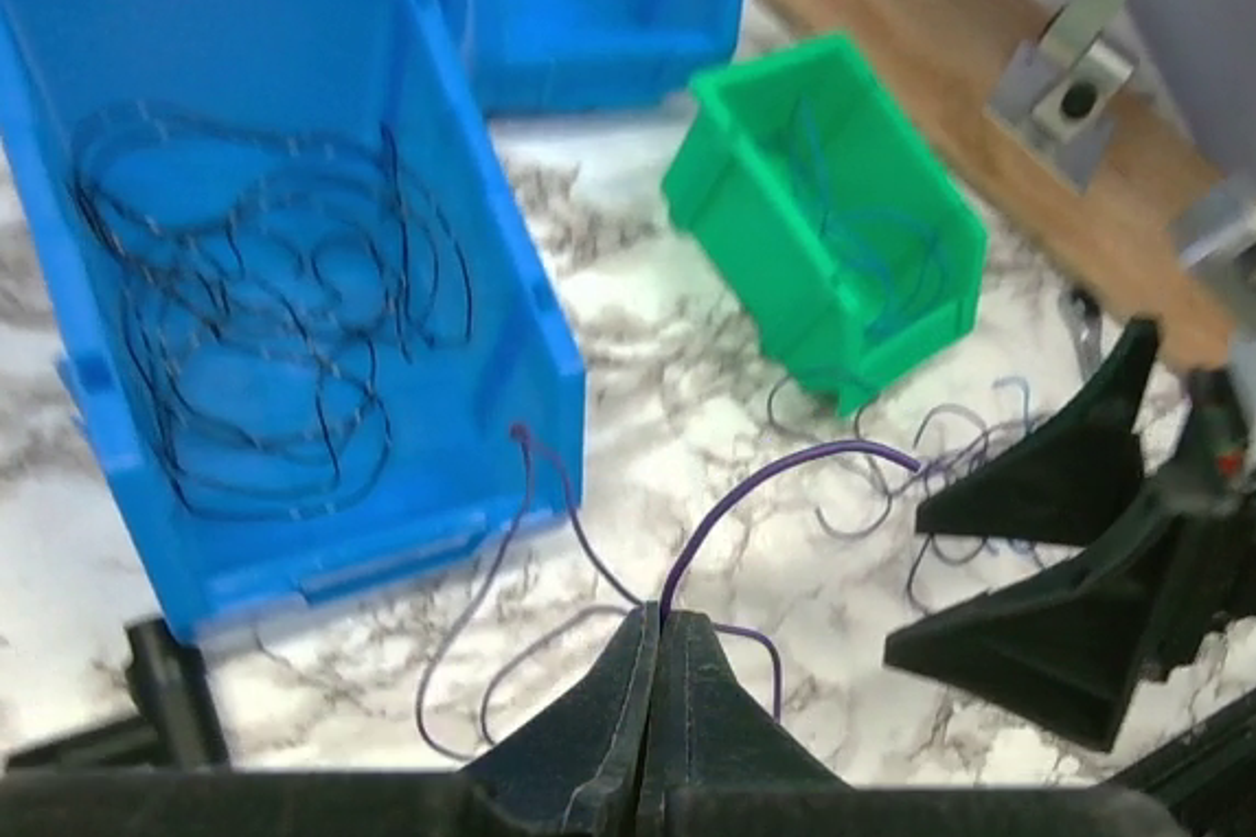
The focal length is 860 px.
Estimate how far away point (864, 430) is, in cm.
49.8
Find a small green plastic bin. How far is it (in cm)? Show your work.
Location: (829, 292)
Edge pixels: (719, 69), (924, 359)
Span in pixels = √((924 − 719)² + (359 − 69)²) = 355 px
Real span ≈ 18.7 cm
Distance = focal length × real span ÷ span in pixels = 860 × 18.7 ÷ 355 = 45.3 cm
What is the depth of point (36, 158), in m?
0.254
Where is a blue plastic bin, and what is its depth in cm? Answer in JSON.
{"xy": [266, 193], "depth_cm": 39.1}
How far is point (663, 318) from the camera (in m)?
0.465
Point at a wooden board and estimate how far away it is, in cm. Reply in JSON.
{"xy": [937, 42], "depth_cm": 61.9}
